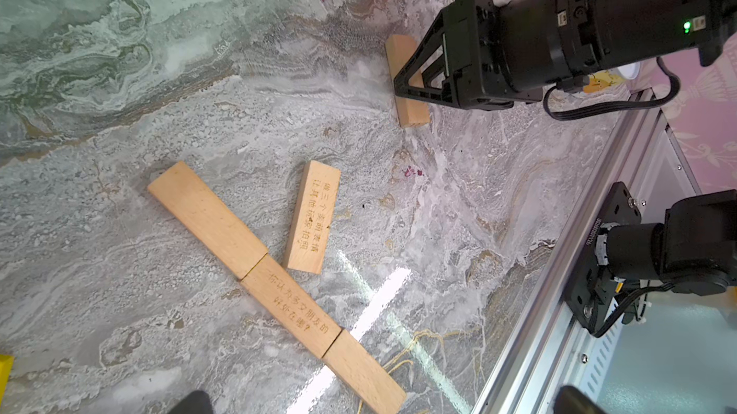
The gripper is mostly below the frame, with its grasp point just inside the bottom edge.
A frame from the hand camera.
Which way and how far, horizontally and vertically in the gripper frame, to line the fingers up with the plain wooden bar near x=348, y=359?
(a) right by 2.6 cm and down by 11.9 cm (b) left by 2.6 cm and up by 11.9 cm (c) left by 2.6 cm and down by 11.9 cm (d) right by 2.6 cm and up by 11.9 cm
c
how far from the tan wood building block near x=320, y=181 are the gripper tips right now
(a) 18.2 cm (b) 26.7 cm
a
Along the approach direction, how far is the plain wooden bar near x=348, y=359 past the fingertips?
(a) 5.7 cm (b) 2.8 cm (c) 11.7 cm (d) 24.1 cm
c
